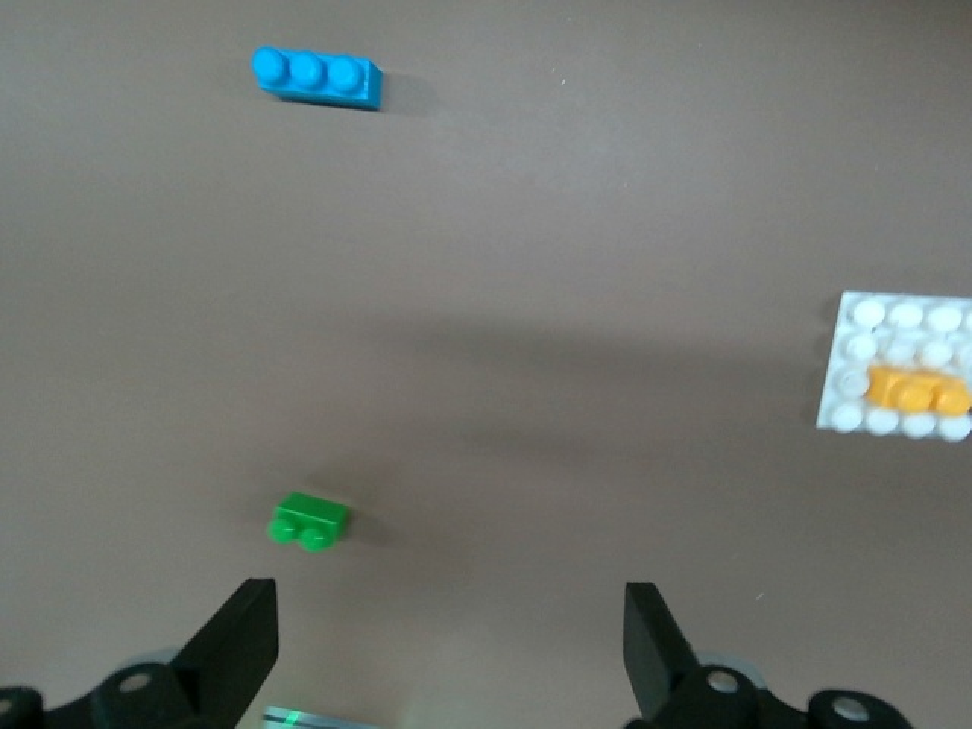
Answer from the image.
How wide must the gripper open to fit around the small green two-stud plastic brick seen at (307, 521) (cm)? 7.2
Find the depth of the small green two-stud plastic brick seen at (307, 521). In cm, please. 58.2
